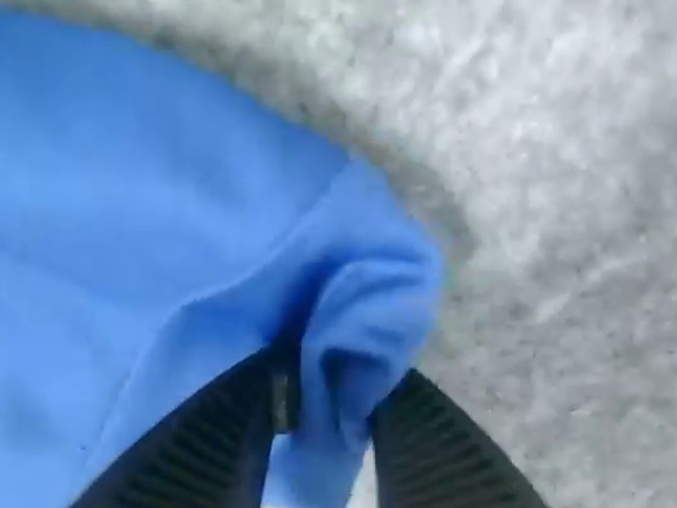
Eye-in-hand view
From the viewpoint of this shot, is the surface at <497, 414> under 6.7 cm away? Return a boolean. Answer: false
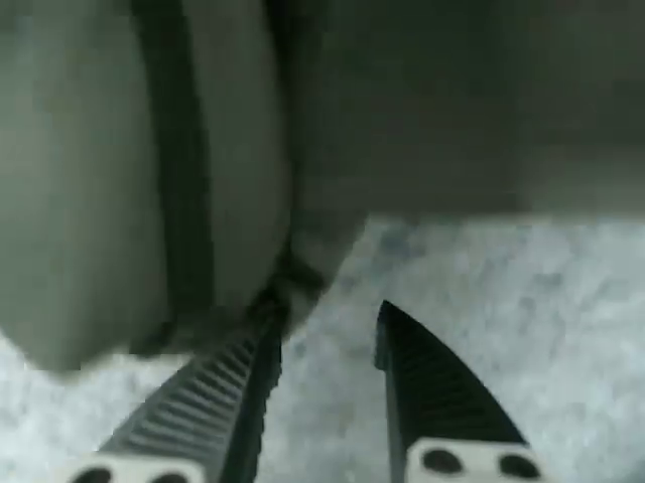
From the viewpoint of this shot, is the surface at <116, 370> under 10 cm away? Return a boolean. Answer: false
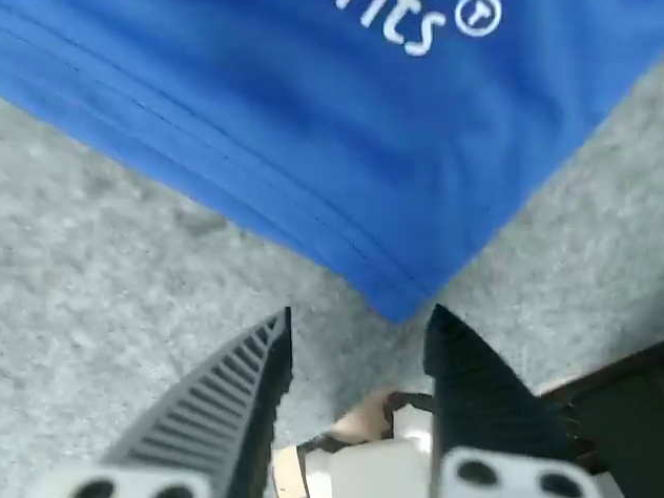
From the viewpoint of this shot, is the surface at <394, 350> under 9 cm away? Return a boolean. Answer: false
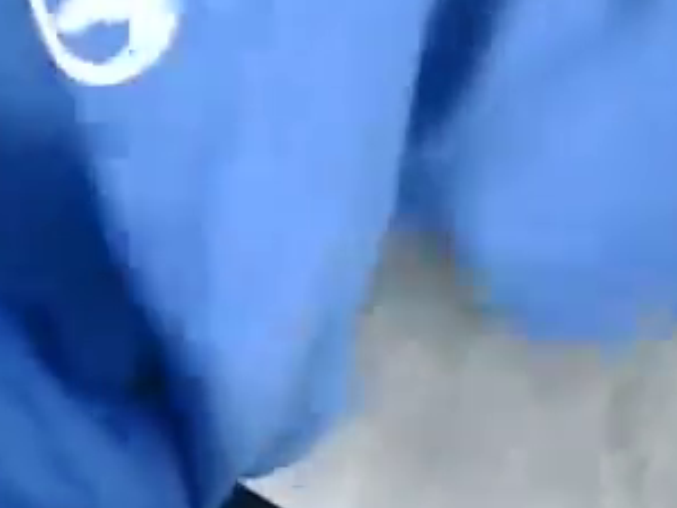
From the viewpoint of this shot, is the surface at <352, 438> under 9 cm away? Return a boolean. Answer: false
